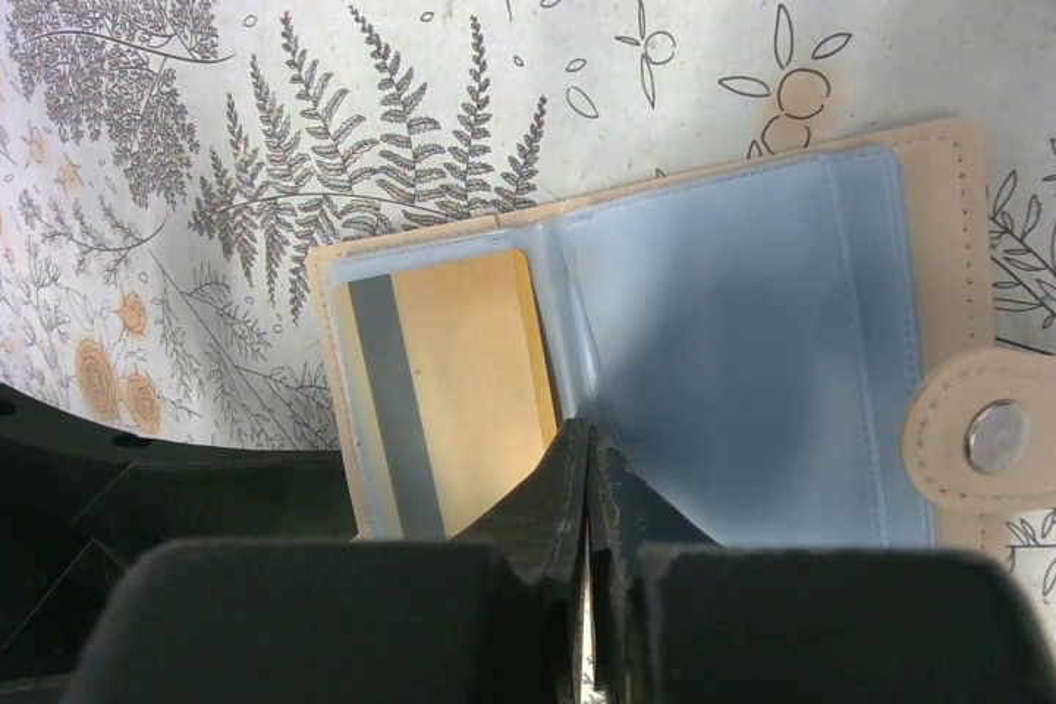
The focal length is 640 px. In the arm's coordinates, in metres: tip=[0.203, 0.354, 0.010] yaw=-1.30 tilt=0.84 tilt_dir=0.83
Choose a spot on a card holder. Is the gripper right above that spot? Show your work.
Card holder: pixel (728, 338)
Going straight down, the gripper lands at: (602, 430)
Error right in the image ≈ 0.031 m
Error up in the image ≈ 0.026 m
Image right, in the arm's axes = (cos(yaw), sin(yaw)) = (cos(-1.30), sin(-1.30)) = (0.267, -0.964)
Image up, in the arm's axes = (-sin(yaw), cos(yaw)) = (0.964, 0.267)
Move = error right × image right + error up × image up = 0.031 × (0.267, -0.964) + 0.026 × (0.964, 0.267) = (0.033, -0.023) m
Goal = tip + move = (0.203, 0.354) + (0.033, -0.023) = (0.236, 0.331) m
Distance to move = √(0.033² + (-0.023)²) = 0.040 m
Lined up (within 0.02 m)? 0.040 ≥ 0.02, so no
